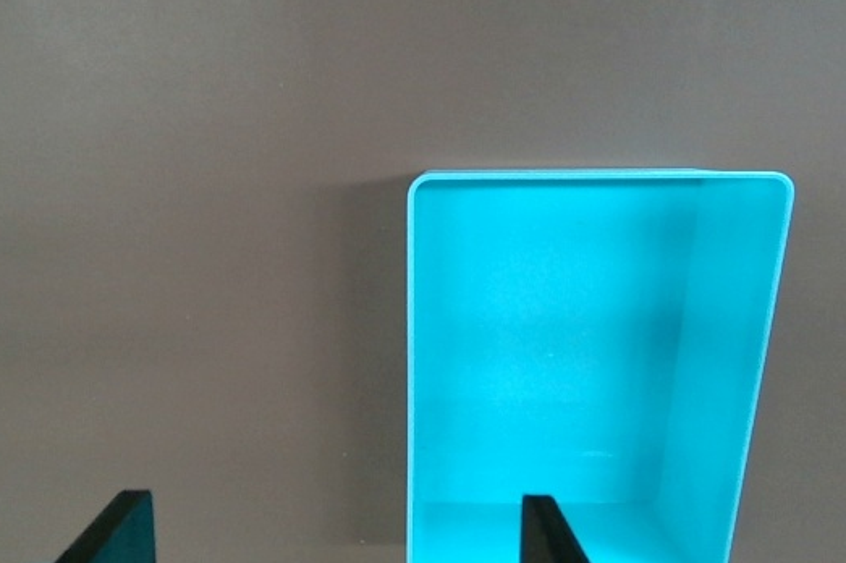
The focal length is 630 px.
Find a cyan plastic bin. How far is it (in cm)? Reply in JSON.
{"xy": [591, 306], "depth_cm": 51.7}
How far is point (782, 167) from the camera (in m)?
0.49
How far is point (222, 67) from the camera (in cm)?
47.1
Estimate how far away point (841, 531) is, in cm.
57.1
